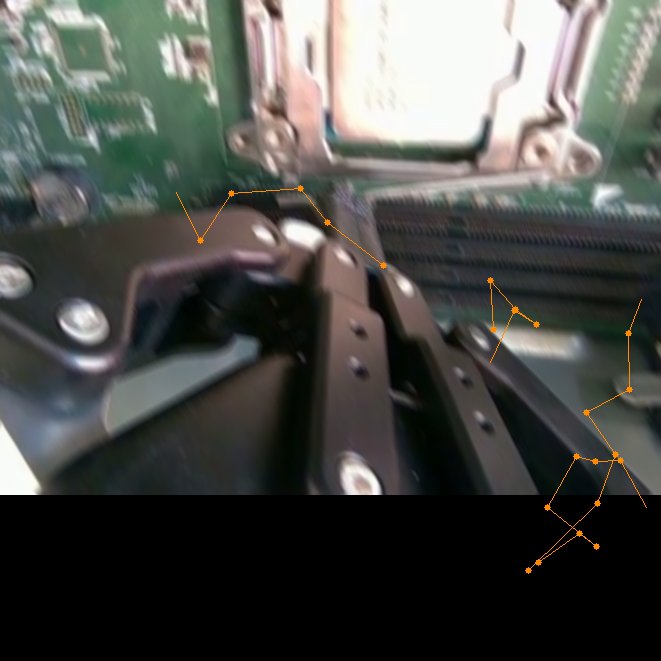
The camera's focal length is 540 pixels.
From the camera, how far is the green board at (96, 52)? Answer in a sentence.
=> It's roughly 0.150 m from the lens.
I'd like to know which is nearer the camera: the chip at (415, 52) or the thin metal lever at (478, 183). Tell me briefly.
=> Should be the chip.
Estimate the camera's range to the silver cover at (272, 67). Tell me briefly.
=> Estimated at 0.139 m.
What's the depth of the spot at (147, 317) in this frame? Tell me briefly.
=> Roughly 0.095 m from the viewpoint.
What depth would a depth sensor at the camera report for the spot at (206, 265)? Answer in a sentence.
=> It's 0.099 m away.
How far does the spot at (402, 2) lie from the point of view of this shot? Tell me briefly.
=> Somewhere near 0.123 m.
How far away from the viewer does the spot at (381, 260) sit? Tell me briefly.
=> 0.137 m.
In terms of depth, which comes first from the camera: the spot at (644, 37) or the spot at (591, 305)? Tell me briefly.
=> The spot at (644, 37), it seems.
